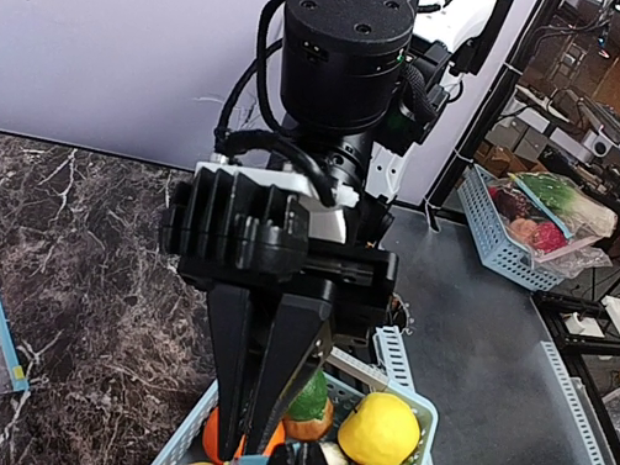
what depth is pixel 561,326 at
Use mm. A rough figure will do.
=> 769 millimetres
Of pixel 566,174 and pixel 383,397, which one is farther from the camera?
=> Pixel 566,174
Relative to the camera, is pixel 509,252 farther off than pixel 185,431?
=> Yes
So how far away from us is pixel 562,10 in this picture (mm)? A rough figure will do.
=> 593 millimetres
